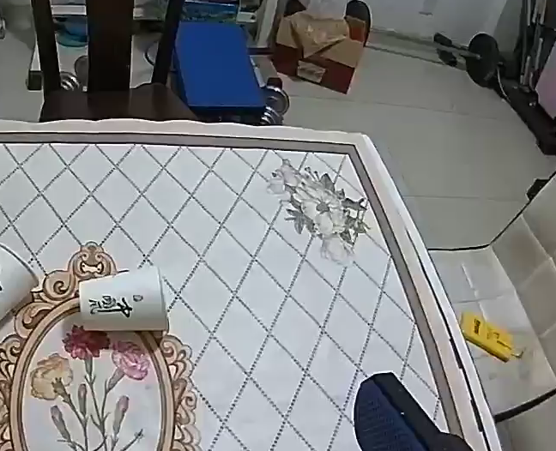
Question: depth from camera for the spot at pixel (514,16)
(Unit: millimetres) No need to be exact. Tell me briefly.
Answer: Maybe 2903 millimetres.

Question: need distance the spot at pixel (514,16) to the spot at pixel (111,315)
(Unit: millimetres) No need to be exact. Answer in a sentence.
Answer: My estimate is 3236 millimetres.

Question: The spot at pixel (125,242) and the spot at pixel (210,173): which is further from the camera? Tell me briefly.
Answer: The spot at pixel (210,173).

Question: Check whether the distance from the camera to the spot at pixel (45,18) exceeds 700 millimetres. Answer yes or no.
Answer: yes

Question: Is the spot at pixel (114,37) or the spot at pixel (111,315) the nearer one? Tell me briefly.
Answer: Should be the spot at pixel (111,315).

